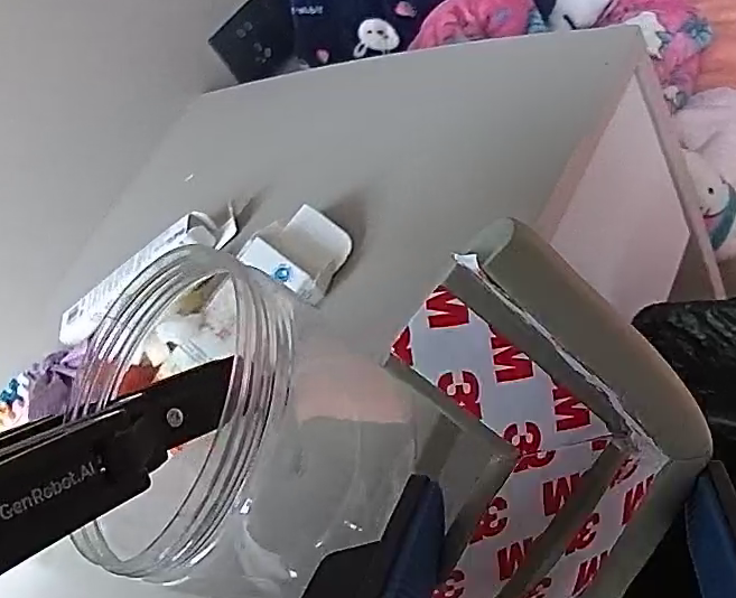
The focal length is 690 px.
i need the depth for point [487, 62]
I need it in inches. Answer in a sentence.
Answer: Relative to the camera, point [487, 62] sits at a depth of 16.3 in.
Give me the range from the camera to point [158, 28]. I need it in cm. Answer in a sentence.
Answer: From the viewpoint of this photo, point [158, 28] is 65.6 cm away.
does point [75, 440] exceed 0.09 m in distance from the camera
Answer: yes
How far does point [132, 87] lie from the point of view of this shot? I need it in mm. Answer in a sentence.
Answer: The depth of point [132, 87] is 650 mm.
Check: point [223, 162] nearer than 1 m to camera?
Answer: yes
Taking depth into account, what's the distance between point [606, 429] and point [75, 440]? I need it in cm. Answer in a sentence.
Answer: Point [606, 429] and point [75, 440] are 10.3 cm apart.
